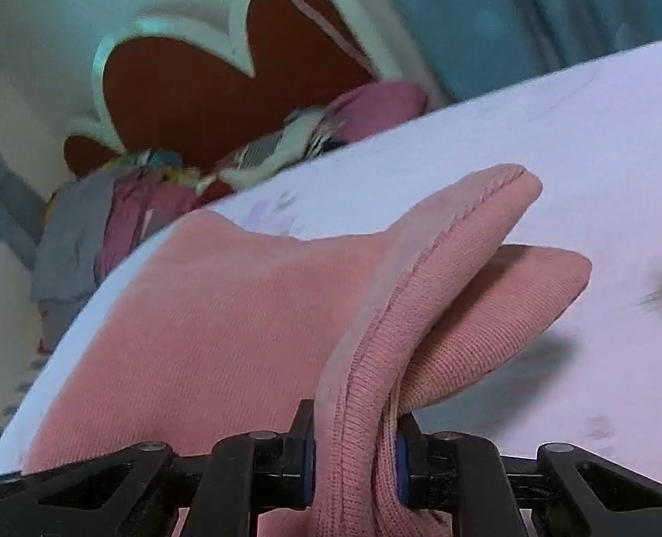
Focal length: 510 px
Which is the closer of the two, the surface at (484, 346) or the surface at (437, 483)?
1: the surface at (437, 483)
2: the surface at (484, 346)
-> 1
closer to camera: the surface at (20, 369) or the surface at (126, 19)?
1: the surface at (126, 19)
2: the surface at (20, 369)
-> 1
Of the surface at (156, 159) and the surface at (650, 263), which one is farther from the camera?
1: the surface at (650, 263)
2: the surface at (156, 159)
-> 2
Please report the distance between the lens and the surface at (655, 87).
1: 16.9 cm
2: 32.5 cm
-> 2
